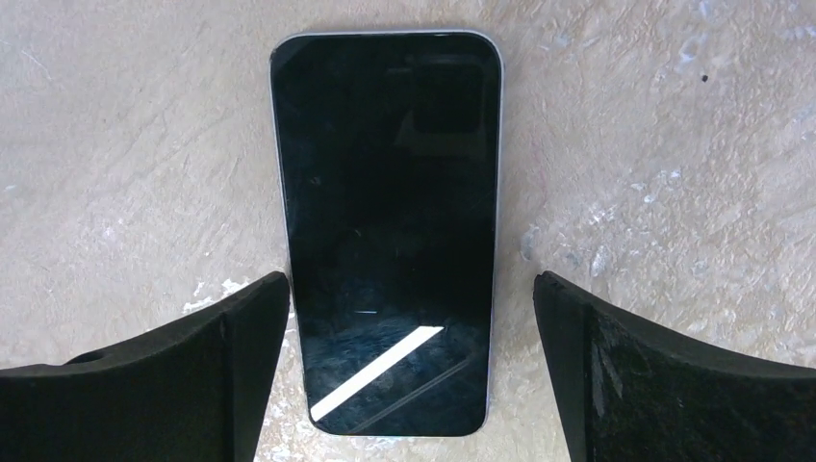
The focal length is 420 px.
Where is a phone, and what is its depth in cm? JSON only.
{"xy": [386, 96], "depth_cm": 13.2}
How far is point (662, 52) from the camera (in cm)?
13.0
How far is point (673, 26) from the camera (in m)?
0.128
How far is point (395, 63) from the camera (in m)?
0.128
